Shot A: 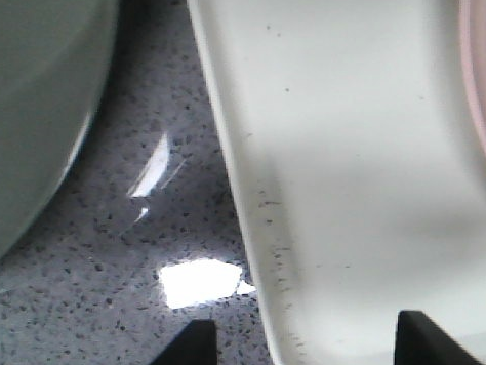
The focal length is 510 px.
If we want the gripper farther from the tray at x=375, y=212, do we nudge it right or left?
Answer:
Left
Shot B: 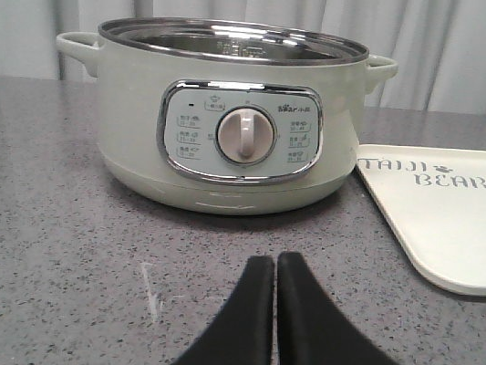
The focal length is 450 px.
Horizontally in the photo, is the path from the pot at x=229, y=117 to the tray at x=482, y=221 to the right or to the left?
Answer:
Right
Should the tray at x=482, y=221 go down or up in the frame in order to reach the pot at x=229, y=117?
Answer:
Up
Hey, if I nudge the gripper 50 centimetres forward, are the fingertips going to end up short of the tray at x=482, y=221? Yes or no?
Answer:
No
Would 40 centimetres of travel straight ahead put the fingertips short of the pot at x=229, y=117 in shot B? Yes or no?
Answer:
No
